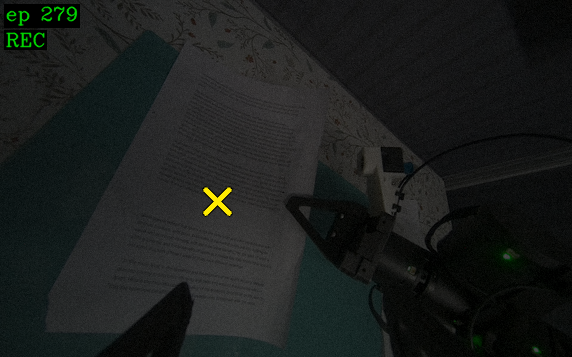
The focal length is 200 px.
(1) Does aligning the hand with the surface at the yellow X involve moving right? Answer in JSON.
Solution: {"result": false}
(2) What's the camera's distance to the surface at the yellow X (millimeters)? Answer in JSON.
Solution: {"result_mm": 236}
